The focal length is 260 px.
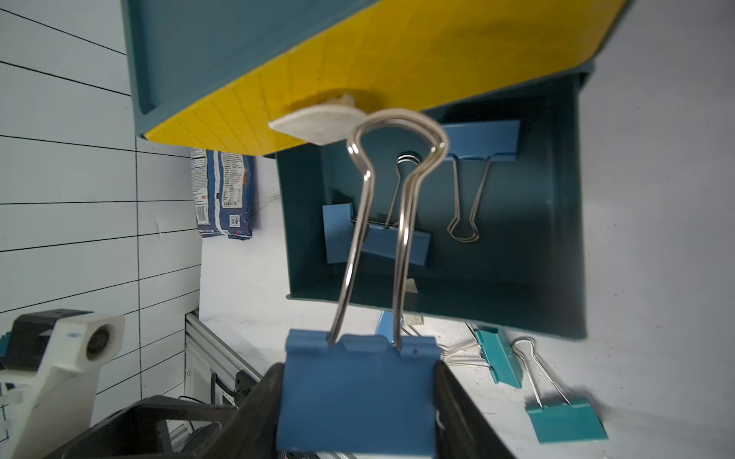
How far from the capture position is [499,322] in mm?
131

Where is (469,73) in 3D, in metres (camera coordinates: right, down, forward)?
(0.039, -0.050, 0.089)

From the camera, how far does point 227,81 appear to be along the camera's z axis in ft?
0.278

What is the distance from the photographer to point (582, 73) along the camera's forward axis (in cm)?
9.8

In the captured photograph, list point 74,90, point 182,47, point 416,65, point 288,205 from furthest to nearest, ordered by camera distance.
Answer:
point 74,90
point 288,205
point 182,47
point 416,65

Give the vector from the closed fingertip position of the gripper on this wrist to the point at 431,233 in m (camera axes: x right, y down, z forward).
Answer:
(0.056, -0.048, 0.105)

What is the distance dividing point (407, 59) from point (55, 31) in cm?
53.4

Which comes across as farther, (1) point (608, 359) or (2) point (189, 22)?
(1) point (608, 359)

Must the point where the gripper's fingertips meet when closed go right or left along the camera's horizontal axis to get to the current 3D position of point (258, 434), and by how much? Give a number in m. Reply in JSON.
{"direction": "left", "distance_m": 0.026}

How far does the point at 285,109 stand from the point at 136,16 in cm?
9.2

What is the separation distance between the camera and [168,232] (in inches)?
20.38

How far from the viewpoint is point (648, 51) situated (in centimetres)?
18.5

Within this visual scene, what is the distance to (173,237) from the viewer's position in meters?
0.530

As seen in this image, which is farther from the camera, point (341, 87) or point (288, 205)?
point (288, 205)

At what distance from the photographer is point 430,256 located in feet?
0.666

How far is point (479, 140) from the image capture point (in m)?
0.165

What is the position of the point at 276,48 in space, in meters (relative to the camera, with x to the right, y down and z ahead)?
(-0.023, -0.048, 0.072)

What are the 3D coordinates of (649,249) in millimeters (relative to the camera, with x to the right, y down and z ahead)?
(220, 14, 194)

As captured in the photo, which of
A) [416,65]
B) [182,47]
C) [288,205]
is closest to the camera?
[416,65]

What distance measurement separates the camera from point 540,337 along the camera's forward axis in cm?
23.7

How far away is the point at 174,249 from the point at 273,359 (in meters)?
0.307

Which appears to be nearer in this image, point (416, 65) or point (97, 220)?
point (416, 65)

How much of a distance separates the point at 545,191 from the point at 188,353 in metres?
0.736

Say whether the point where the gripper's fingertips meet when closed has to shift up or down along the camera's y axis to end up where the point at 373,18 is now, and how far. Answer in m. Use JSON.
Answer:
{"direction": "up", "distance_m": 0.097}

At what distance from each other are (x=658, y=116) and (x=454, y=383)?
0.807 feet

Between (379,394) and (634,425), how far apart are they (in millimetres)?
273

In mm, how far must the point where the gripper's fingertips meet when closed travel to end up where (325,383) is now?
21
